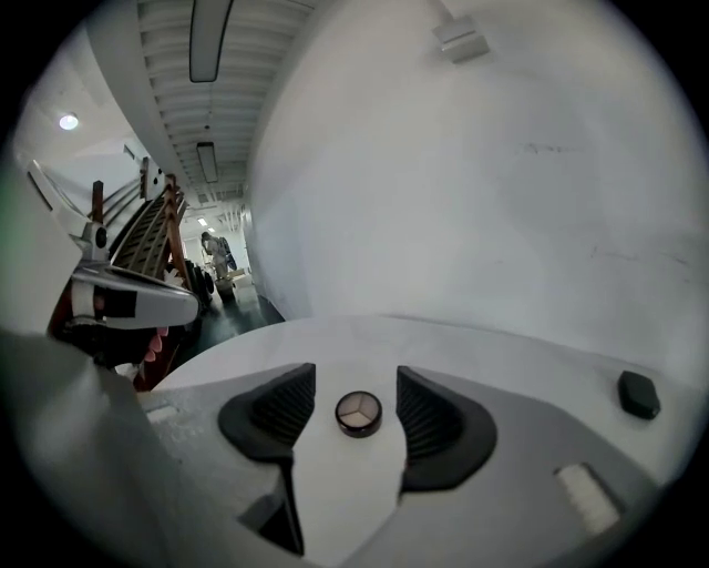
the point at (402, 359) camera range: 23.7 cm.
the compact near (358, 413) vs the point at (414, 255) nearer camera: The compact near (358, 413).
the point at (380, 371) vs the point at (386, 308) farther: The point at (386, 308).
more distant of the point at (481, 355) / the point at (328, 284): The point at (328, 284).
